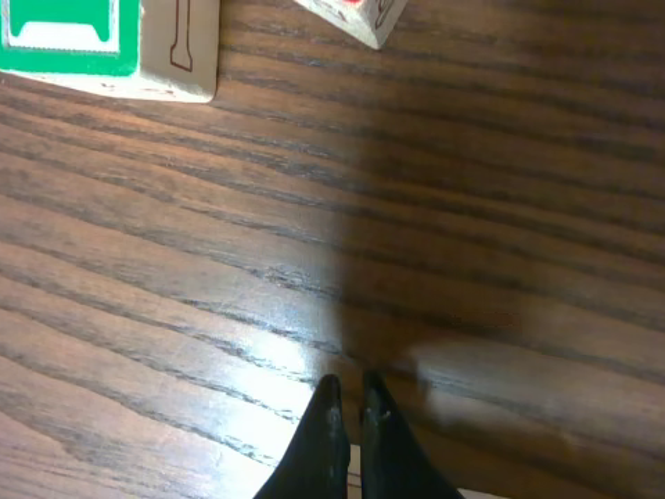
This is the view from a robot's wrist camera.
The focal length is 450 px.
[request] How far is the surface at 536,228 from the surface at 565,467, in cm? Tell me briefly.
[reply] Close to 5.7 cm.
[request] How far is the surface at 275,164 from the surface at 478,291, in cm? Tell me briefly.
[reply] About 5.5 cm, straight-line.
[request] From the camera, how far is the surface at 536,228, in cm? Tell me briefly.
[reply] 9.7 cm or so.
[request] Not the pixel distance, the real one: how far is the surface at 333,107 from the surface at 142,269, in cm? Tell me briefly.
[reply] I get 6.3 cm.
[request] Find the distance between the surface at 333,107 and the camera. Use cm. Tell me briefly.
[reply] The depth is 10.0 cm.
